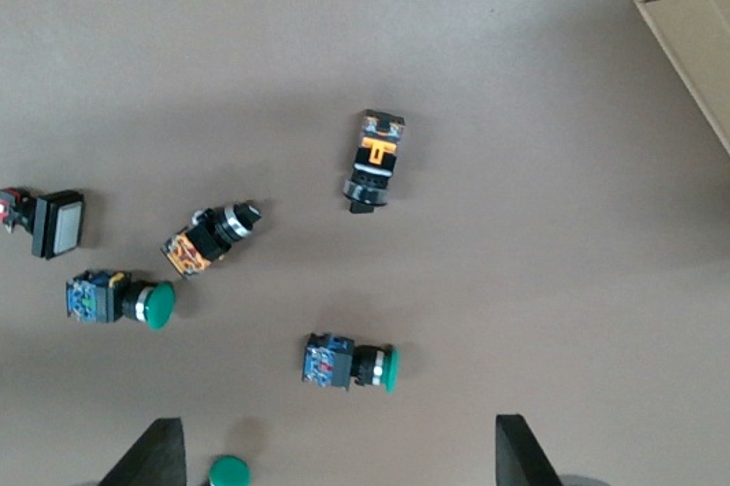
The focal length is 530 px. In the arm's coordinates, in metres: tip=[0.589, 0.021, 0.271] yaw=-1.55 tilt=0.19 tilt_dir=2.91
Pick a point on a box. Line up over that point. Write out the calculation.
Box: pixel (726, 14)
Where the gripper would land: (373, 210)
Offset right in the picture ≈ 0.200 m
Offset up in the picture ≈ 0.134 m
Picture right, in the arm's axes = (cos(yaw), sin(yaw)) = (cos(-1.55), sin(-1.55)) = (0.021, -1.000)
Picture up, in the arm's axes = (-sin(yaw), cos(yaw)) = (1.000, 0.021)
Move = offset right · picture right + offset up · picture up = 0.200 · (0.021, -1.000) + 0.134 · (1.000, 0.021) = (0.138, -0.197) m
New position = tip + move = (0.589, 0.021) + (0.138, -0.197) = (0.727, -0.176) m
Distance to move = √(0.138² + (-0.197)²) = 0.241 m
Lined up before moving (within 0.02 m)? 0.241 ≥ 0.02, so no
